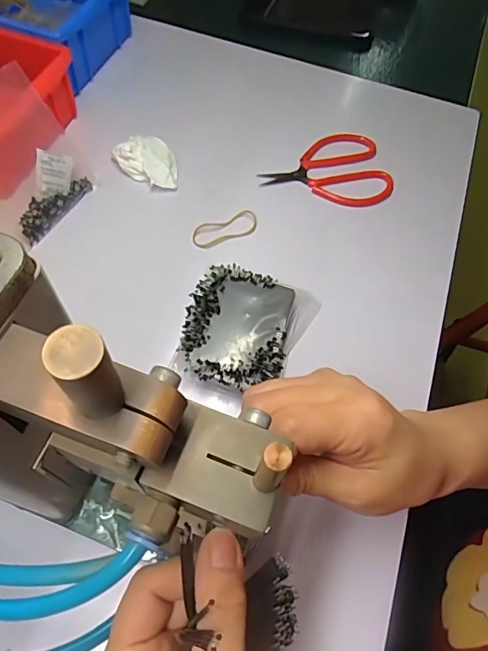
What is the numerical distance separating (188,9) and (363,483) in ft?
2.066

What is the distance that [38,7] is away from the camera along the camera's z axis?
487mm

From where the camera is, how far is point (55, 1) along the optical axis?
1.598 ft

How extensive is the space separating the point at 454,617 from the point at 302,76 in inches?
20.66

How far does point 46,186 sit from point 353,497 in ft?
1.042

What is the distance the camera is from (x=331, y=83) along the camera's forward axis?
0.515 meters

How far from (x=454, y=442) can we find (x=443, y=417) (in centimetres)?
3.0

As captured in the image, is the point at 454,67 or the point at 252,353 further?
the point at 454,67

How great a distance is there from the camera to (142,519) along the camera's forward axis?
0.139m

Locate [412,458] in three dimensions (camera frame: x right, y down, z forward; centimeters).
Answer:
(8.1, 6.4, 22.7)

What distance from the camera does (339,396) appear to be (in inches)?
8.79

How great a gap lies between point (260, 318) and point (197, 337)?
4.6 cm

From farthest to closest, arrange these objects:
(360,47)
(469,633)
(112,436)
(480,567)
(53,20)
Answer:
1. (360,47)
2. (53,20)
3. (480,567)
4. (469,633)
5. (112,436)

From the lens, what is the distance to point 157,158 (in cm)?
40.2

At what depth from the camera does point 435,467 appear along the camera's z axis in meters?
0.249

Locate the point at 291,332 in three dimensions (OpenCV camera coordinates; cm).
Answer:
(3.5, 0.5, 34.5)

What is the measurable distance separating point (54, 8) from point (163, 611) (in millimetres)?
553

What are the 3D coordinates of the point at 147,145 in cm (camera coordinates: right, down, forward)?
(-8.3, -15.3, 40.3)

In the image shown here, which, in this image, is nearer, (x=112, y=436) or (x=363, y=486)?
(x=112, y=436)

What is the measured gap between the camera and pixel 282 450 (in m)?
0.120

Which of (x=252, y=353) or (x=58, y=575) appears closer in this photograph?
(x=58, y=575)

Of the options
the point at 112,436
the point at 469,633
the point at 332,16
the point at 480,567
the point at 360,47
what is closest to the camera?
the point at 112,436

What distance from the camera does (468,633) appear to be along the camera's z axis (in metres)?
0.315
